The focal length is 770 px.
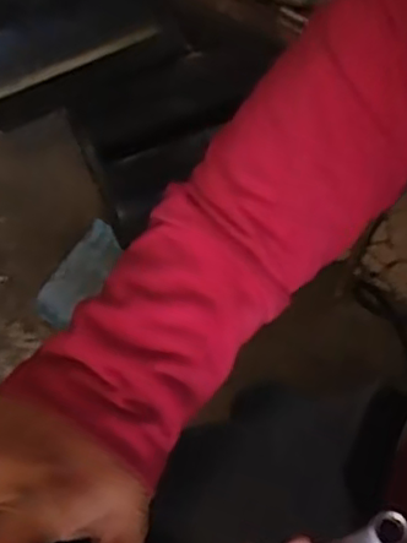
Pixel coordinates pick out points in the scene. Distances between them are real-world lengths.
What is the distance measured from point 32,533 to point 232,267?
13.6cm

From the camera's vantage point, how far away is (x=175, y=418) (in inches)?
13.12

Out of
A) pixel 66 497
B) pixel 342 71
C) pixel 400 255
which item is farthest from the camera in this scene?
pixel 400 255

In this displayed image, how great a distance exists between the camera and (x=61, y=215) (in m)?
0.928

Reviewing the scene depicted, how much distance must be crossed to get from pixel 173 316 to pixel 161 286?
1.4 cm

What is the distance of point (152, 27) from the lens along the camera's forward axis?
0.943 m

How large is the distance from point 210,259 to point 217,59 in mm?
655

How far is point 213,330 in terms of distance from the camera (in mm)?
337

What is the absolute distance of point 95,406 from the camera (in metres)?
0.317

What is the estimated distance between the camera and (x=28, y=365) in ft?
1.121

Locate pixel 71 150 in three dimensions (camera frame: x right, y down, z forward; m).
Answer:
(-0.154, -0.141, 0.940)

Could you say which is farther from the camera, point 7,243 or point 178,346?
point 7,243

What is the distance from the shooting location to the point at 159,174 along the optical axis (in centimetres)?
79.8

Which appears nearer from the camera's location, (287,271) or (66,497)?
(66,497)

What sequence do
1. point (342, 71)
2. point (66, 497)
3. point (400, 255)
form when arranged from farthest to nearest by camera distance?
point (400, 255) → point (342, 71) → point (66, 497)

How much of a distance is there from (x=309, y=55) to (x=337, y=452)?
213 millimetres

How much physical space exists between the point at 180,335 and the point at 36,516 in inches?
3.79

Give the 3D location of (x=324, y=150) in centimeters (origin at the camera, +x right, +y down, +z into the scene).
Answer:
(5.2, -5.1, 33.3)

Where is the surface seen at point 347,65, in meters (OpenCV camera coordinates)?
(0.060, -0.085, 0.327)

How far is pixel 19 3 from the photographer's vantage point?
0.905m

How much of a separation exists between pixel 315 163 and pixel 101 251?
0.603 metres

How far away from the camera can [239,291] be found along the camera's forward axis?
33.9 cm

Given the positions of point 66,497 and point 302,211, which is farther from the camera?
point 302,211
